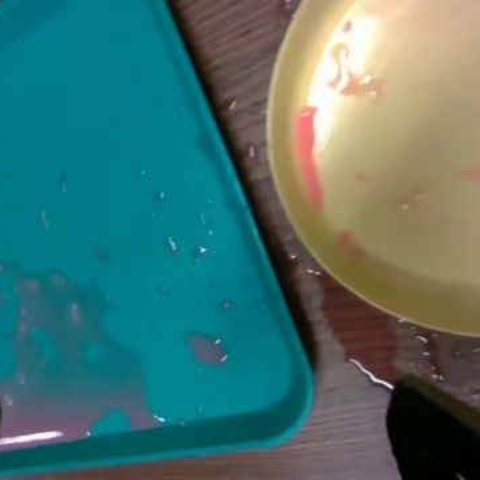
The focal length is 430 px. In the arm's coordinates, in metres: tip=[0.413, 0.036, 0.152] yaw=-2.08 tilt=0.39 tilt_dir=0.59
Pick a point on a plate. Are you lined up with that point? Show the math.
Plate: at (462, 174)
Going straight down, the gripper lands at: (291, 234)
Error right in the image ≈ 0.075 m
Error up in the image ≈ 0.037 m
Image right, in the arm's axes = (cos(yaw), sin(yaw)) = (cos(-2.08), sin(-2.08)) = (-0.487, -0.873)
Image up, in the arm's axes = (-sin(yaw), cos(yaw)) = (0.873, -0.487)
Move = error right × image right + error up × image up = 0.075 × (-0.487, -0.873) + 0.037 × (0.873, -0.487) = (-0.004, -0.083) m
New position = tip + move = (0.413, 0.036) + (-0.004, -0.083) = (0.409, -0.047) m
Distance to move = √((-0.004)² + (-0.083)²) = 0.083 m
Lined up (within 0.02 m)? 0.083 ≥ 0.02, so no
